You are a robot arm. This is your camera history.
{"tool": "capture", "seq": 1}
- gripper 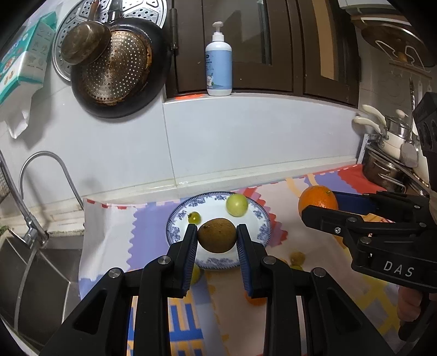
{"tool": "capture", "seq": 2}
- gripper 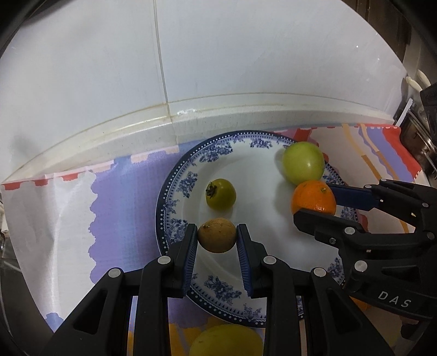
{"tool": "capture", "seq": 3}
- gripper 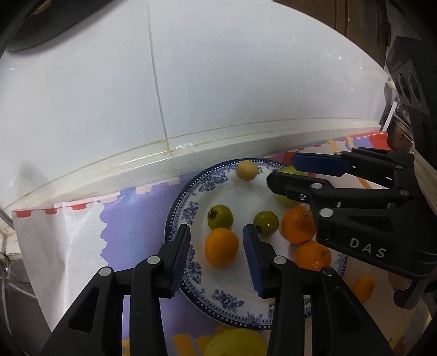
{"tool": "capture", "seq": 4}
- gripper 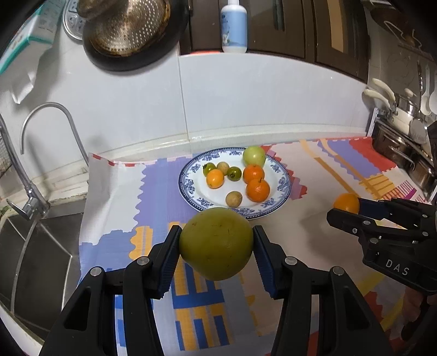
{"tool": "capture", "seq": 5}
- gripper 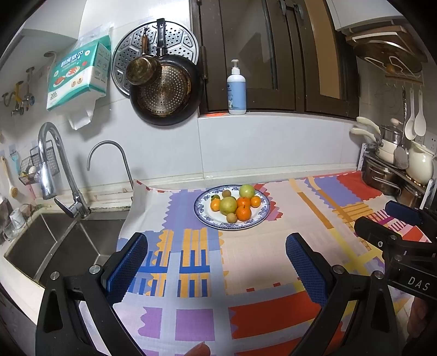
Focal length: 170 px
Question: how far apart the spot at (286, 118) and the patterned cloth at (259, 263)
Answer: Around 45.2 cm.

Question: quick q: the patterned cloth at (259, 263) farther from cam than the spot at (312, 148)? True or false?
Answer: False.

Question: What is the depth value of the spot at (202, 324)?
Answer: Around 19.8 cm.

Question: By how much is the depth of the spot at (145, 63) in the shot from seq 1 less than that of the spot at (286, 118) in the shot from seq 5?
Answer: 27.7 cm.

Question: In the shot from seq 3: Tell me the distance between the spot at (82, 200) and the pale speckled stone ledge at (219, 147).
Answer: Around 21.0 cm.

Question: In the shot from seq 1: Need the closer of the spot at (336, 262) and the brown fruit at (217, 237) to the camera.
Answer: The brown fruit at (217, 237).

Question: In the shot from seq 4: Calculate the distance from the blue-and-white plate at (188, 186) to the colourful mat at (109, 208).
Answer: Around 17.4 cm.

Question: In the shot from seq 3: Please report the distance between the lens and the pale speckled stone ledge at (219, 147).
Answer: Around 22.3 cm.

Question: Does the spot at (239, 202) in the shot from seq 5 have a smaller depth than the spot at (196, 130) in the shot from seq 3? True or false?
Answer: False.

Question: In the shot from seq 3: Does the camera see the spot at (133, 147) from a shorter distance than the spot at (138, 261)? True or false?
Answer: False.

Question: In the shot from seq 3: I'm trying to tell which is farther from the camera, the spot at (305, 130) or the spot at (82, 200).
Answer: The spot at (305, 130).

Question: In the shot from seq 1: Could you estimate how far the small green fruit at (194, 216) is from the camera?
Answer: Around 34.5 cm.

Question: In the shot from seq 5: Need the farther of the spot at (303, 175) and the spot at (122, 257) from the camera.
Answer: The spot at (303, 175).

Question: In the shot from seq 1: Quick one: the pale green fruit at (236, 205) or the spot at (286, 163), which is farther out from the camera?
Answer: The spot at (286, 163).

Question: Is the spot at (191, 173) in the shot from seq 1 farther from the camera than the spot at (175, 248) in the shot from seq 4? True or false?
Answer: True.

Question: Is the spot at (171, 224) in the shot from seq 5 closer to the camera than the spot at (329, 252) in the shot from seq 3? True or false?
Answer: False.

